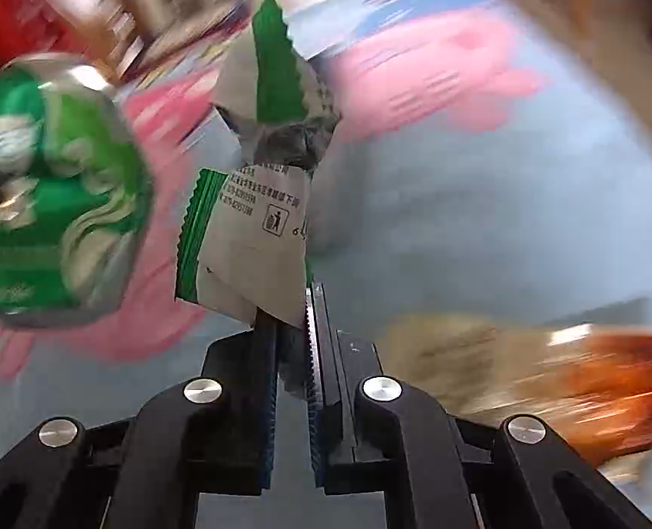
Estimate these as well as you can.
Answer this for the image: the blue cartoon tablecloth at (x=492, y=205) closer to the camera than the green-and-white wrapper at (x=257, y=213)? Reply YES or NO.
NO
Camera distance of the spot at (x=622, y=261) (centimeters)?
17.5 cm
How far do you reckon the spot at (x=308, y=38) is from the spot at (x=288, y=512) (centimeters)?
40.2 cm
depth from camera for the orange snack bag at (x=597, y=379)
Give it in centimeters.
15.1 cm
